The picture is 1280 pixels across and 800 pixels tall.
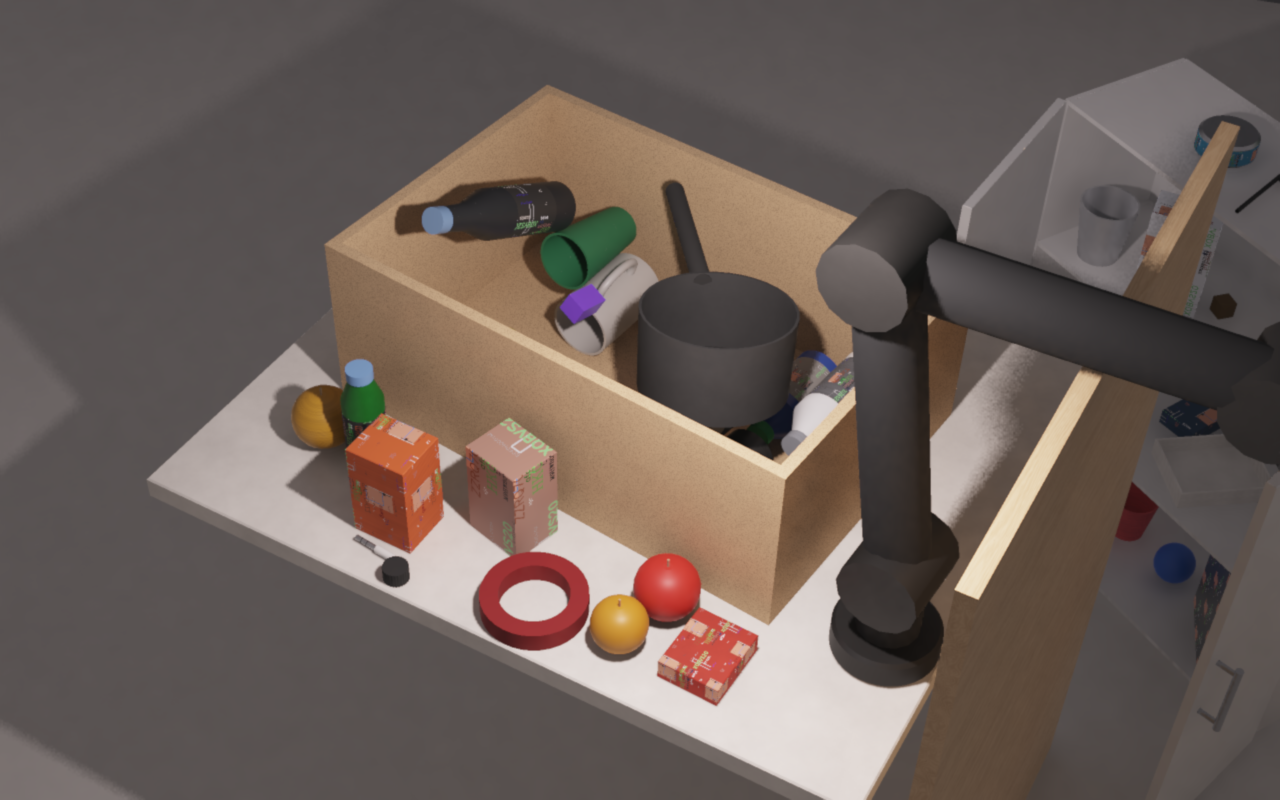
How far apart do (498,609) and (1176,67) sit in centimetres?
142.5

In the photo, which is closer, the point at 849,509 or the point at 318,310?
the point at 849,509

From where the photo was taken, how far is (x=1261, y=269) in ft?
8.701

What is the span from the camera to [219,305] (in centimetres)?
337.6

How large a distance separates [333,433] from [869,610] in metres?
0.644

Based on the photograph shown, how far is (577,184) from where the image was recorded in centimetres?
223.9

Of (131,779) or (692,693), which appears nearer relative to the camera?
(692,693)

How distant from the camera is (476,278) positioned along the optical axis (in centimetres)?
221.7

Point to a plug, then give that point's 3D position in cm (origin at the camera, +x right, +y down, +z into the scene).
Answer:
(375, 547), at (-28.5, 15.9, 190.8)

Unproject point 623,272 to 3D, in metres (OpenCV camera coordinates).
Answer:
(-0.020, -0.152, 2.103)

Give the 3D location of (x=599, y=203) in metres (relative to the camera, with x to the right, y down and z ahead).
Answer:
(-0.051, -0.248, 2.234)

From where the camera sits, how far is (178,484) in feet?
6.502

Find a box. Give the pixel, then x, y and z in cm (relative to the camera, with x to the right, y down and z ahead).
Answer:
(707, 656), at (6.8, 25.9, 178.8)

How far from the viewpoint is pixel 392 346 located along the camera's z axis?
6.503 feet

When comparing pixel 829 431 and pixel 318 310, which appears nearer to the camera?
pixel 829 431

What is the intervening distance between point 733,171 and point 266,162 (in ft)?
6.200

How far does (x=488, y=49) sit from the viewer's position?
4.052m

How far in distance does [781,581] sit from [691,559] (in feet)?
0.338

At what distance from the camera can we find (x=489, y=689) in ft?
8.951
